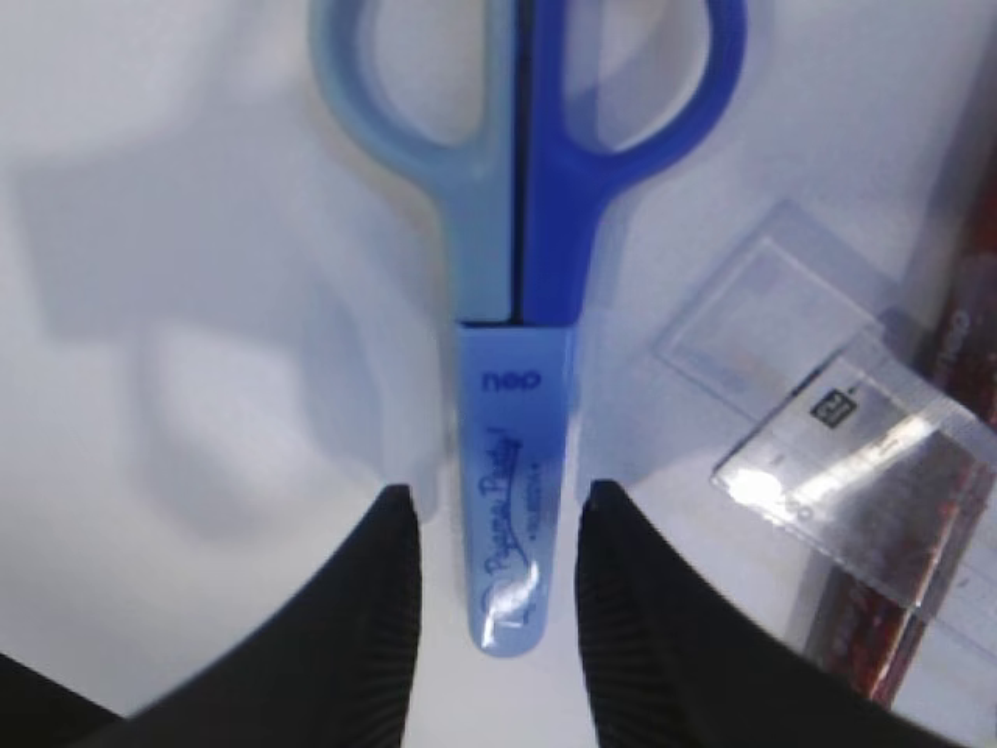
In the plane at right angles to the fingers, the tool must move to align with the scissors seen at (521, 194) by 0 inches to the right and 2 inches up.
